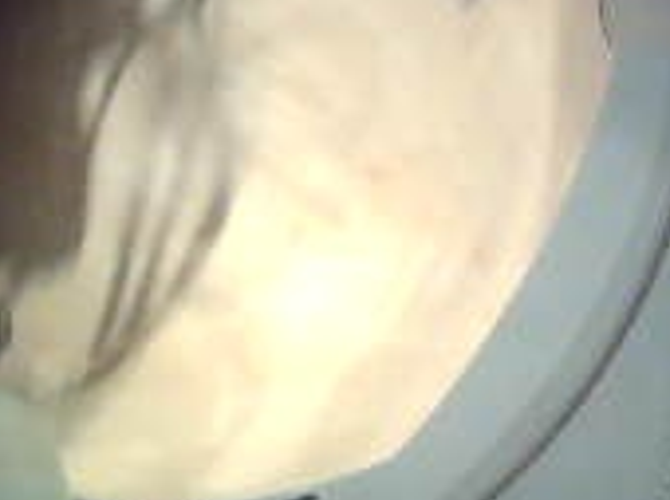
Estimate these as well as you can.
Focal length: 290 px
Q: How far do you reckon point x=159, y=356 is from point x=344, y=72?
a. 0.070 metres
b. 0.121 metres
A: b
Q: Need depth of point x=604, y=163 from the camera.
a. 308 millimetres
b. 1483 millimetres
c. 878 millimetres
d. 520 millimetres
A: d
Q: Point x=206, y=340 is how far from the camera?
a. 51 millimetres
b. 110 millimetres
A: b
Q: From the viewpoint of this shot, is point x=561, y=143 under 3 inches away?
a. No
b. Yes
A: a
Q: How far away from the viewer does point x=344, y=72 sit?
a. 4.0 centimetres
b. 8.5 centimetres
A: b
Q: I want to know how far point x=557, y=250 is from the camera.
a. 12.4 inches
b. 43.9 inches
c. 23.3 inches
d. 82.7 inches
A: c
